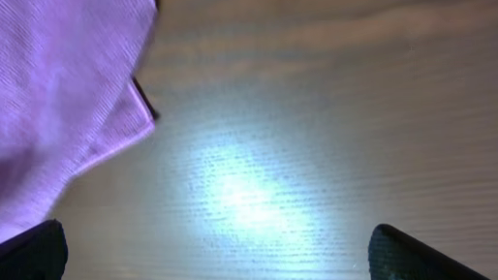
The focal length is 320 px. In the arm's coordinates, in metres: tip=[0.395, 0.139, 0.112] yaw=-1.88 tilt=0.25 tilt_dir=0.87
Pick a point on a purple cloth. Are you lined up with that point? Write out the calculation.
Purple cloth: pixel (28, 26)
Where the gripper would land: (257, 127)
Error right in the picture: about -0.163 m
Error up in the picture: about 0.061 m
Picture right, in the arm's axes = (cos(yaw), sin(yaw)) = (cos(-1.88), sin(-1.88)) = (-0.304, -0.953)
Picture up, in the arm's axes = (-sin(yaw), cos(yaw)) = (0.953, -0.304)
Move = error right * picture right + error up * picture up = -0.163 * (-0.304, -0.953) + 0.061 * (0.953, -0.304) = (0.108, 0.137) m
Goal = tip + move = (0.395, 0.139) + (0.108, 0.137) = (0.503, 0.276) m
Distance to move = sqrt(0.108^2 + 0.137^2) = 0.174 m
Lined up (within 0.02 m)? 0.174 >= 0.02, so no
